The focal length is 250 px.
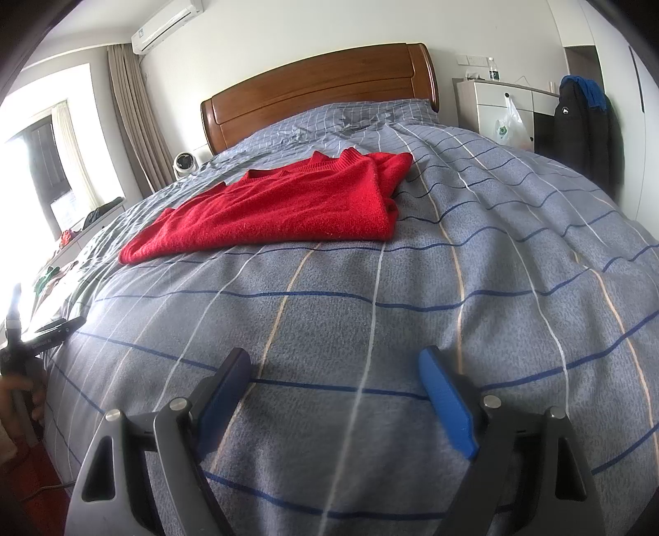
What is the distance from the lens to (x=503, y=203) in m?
0.180

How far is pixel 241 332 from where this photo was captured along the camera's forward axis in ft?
0.416

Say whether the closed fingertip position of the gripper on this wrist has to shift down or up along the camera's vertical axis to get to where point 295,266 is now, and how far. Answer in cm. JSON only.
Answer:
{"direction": "up", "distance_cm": 4.6}

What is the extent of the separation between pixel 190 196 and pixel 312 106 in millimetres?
1318

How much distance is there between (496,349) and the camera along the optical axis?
9.2 centimetres

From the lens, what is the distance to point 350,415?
0.085m

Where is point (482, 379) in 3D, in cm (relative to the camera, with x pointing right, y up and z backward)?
(6.0, -3.9, -8.4)

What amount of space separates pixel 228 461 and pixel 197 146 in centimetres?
247.3

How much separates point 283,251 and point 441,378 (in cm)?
13.9

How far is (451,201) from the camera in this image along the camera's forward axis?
20.2 cm

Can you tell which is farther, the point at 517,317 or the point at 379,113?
the point at 379,113

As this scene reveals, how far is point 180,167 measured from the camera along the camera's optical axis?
5.835 ft

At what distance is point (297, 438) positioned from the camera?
81 mm

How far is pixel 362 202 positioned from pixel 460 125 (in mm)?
1760

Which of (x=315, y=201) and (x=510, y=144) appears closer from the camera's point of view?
(x=315, y=201)

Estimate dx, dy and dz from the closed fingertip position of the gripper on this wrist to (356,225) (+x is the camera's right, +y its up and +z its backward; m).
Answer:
(0.016, 0.076, -0.048)

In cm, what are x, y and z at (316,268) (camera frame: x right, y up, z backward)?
(-1.0, 0.8, -15.8)

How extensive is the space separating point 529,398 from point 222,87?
233.8 cm

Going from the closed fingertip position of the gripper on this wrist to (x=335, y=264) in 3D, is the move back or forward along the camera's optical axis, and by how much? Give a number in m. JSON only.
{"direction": "forward", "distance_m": 0.028}

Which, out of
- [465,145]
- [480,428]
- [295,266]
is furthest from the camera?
[465,145]

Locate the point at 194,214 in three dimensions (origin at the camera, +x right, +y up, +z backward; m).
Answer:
(-0.171, 0.083, -0.274)

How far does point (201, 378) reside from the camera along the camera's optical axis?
0.107 metres

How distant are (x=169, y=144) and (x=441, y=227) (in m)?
2.689

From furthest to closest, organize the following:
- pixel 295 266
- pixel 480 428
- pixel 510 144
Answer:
pixel 510 144 → pixel 295 266 → pixel 480 428

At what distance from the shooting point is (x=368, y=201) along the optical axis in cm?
19.8

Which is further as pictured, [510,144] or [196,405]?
[510,144]

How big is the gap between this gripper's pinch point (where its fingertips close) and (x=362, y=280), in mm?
42
